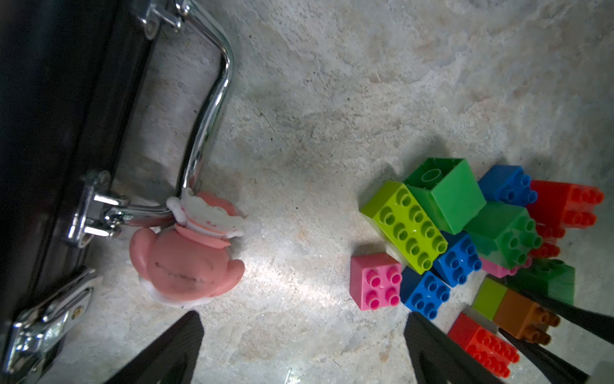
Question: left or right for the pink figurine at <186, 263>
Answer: left

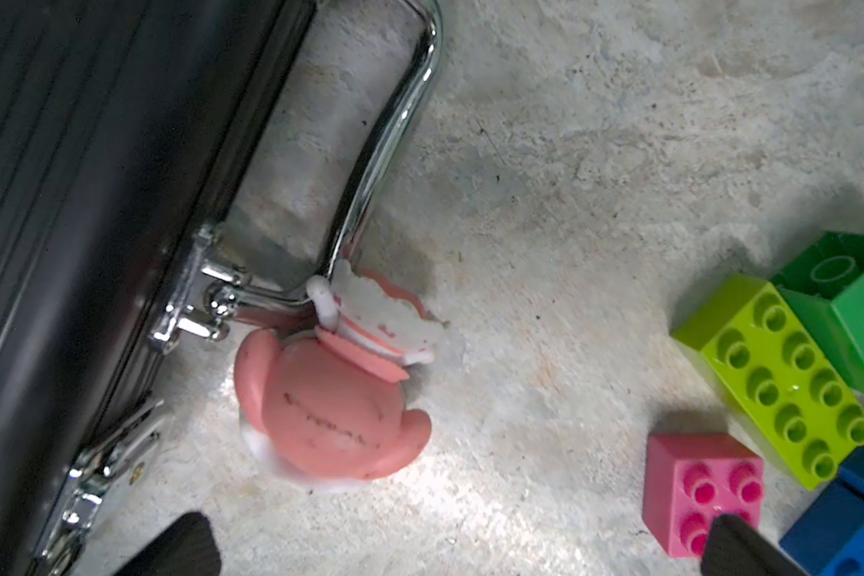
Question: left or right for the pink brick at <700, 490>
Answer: right

